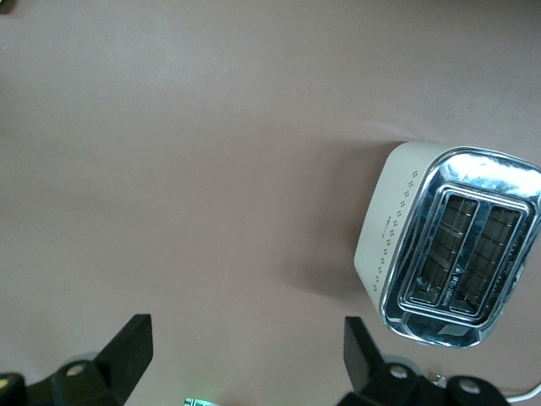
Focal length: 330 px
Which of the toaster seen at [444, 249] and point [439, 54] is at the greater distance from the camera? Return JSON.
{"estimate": "point [439, 54]"}
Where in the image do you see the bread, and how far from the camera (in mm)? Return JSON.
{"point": null, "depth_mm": null}
